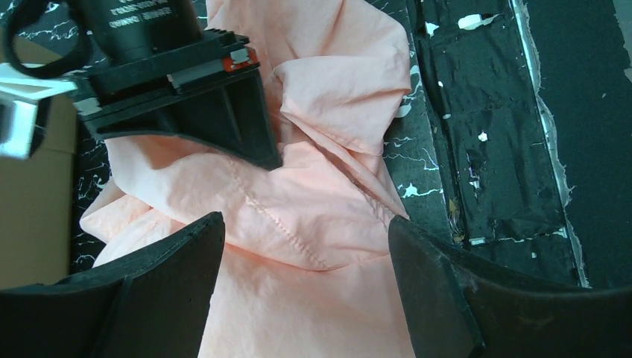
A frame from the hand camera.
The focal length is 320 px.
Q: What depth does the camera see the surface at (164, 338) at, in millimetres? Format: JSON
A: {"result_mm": 89}
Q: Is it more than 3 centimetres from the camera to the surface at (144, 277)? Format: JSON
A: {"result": true}
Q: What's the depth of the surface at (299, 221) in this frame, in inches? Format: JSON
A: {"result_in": 8.6}
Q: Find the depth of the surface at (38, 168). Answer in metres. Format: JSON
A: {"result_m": 0.318}
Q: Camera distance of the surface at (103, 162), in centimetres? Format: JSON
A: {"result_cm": 35.1}
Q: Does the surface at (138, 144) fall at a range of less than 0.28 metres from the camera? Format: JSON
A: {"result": true}
